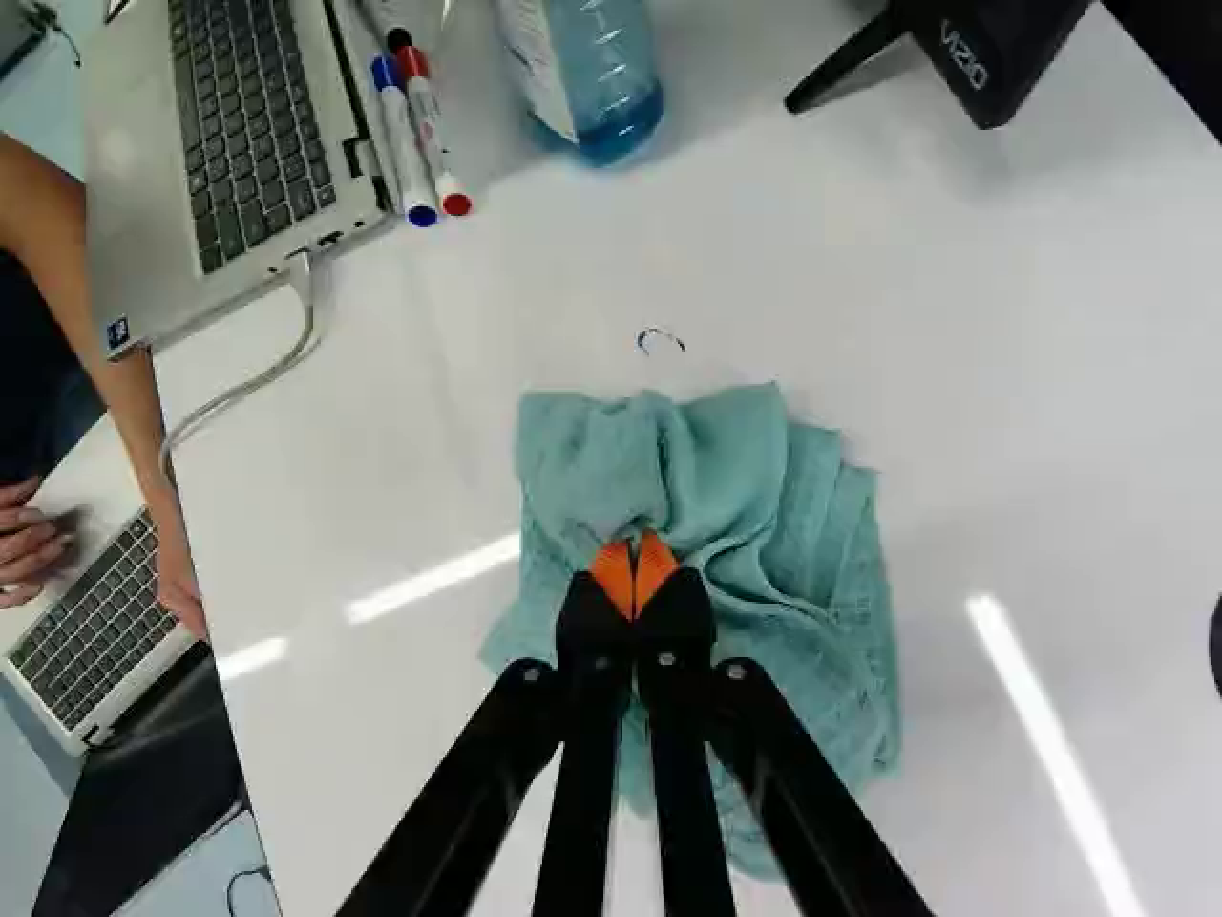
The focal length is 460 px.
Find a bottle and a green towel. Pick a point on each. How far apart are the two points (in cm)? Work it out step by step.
Bottle: pixel (579, 52), depth ≈ 19.5 cm
Green towel: pixel (749, 491), depth ≈ 19.0 cm
Offset across the image ≈ 20.3 cm
Depth offset = 19.5 − 19.0 = 0.5 cm
Distance = √(offset across the image² + depth offset²) = √(20.3² + 0.5²) = 20.3 cm
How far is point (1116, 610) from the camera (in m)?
0.186
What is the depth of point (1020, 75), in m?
0.159
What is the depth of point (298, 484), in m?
0.261
